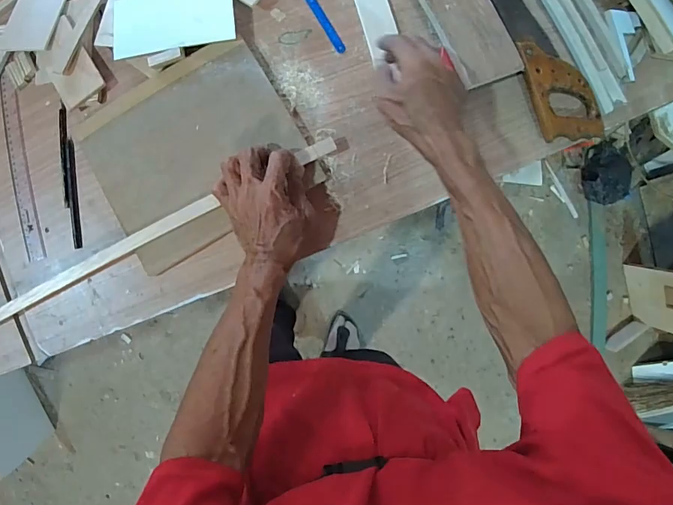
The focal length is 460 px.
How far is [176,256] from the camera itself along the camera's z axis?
0.51 meters

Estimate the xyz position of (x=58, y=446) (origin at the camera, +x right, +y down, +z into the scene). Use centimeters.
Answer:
(-89.9, 66.3, 123.1)

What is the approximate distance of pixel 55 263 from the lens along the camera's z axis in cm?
50.3

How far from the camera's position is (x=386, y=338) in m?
1.36

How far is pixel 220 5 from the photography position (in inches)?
18.94

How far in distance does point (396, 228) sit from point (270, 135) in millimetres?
861

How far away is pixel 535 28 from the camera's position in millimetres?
543

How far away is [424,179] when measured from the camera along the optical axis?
1.816 ft

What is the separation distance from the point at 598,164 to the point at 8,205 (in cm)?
160.2

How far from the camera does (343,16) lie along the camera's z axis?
0.53 metres

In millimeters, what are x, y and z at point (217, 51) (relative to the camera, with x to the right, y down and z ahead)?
(-135, -237, 493)

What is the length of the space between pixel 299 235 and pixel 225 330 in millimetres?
124

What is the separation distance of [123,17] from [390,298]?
3.493 feet

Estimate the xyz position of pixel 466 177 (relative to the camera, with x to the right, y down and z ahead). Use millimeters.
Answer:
(118, -66, 404)

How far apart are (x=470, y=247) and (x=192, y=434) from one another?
29.0cm

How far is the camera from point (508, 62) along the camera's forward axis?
53.1 cm

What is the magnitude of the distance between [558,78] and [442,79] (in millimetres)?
250

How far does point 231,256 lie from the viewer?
53.3 cm
